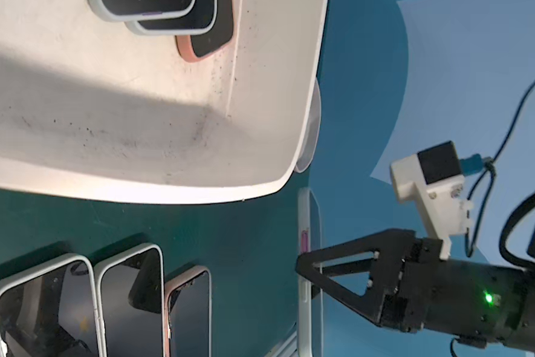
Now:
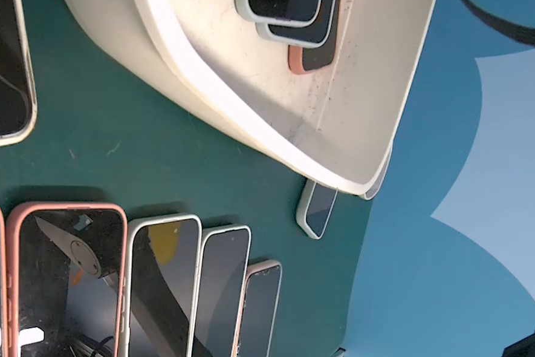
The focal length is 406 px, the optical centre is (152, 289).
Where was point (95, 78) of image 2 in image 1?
out of view
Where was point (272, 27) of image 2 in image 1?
[143, 23]
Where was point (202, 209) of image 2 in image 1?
[93, 241]
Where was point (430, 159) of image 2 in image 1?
[364, 116]
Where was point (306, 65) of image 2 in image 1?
[200, 51]
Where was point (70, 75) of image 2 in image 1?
out of view
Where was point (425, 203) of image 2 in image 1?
[364, 162]
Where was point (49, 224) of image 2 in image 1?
out of view
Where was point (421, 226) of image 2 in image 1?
[362, 187]
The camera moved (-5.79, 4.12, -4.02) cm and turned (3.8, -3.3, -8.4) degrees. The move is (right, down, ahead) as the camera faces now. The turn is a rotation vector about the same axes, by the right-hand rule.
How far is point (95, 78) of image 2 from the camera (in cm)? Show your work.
In image 1: out of view, so can't triangulate
Depth by eye ≈ 21.3 cm
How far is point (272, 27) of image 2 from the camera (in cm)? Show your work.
In image 1: (143, 23)
Lens distortion: small, but non-square pixels can throw off triangulation
Depth by eye ≈ 29.3 cm
